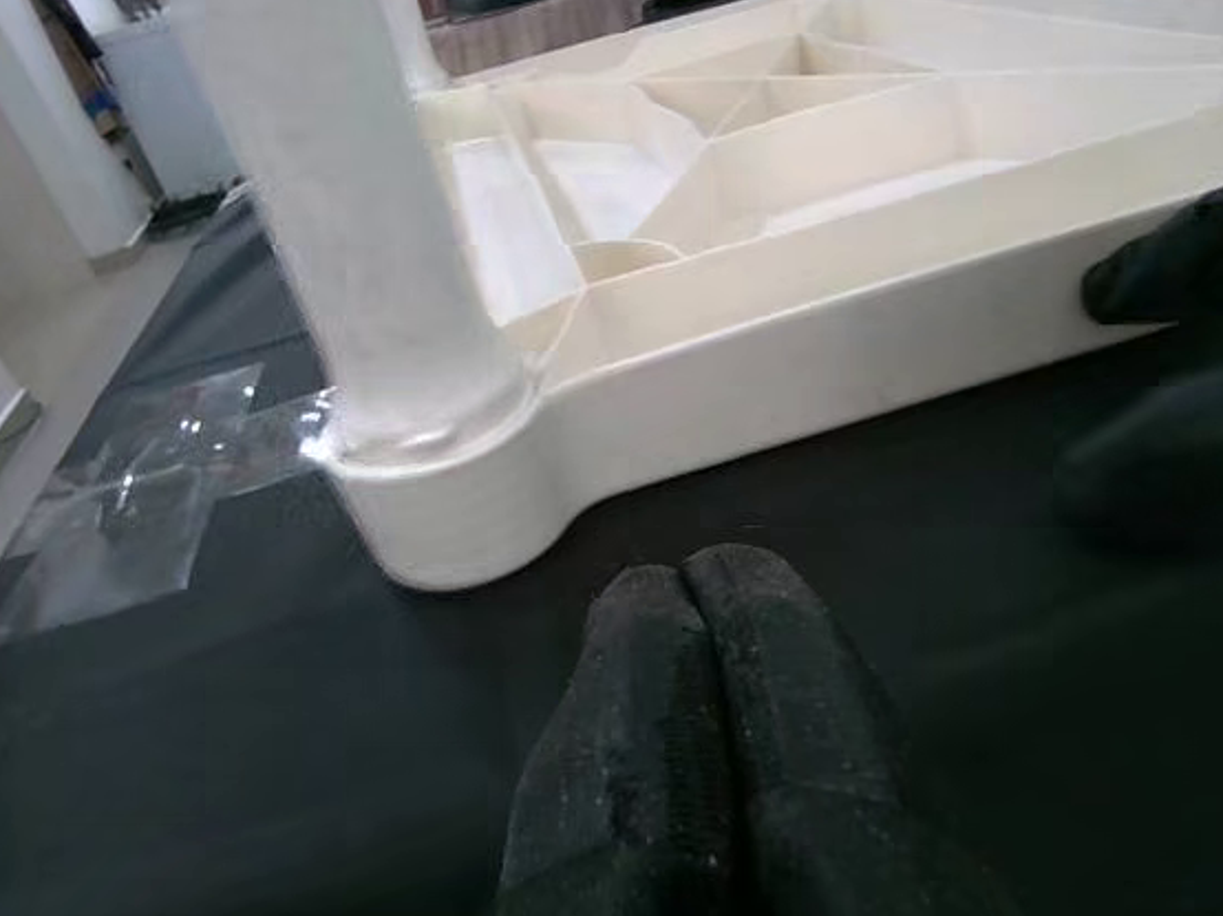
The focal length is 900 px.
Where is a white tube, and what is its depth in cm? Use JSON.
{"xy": [288, 40], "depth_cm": 14.4}
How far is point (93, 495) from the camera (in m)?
0.309
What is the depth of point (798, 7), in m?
0.532
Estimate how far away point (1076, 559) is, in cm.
17.1
